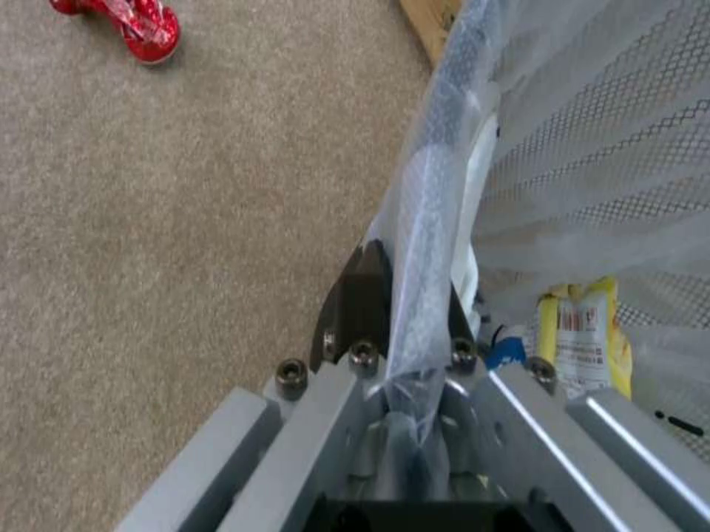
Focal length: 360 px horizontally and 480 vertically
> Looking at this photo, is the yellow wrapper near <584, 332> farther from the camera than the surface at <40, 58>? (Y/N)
N.
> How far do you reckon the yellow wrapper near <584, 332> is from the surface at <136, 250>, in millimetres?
Roughly 360 mm.
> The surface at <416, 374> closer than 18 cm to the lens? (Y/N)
Y.
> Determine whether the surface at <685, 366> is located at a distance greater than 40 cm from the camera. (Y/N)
N.
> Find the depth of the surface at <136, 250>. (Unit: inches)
Roughly 13.0 in.
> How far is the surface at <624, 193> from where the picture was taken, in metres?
Roughly 0.186 m.
